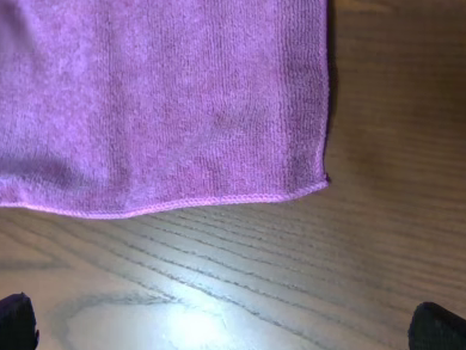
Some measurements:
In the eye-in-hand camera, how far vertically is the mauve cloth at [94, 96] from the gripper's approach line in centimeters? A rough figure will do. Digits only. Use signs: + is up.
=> 2
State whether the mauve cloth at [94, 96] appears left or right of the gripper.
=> left
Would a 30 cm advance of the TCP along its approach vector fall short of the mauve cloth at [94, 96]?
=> No.
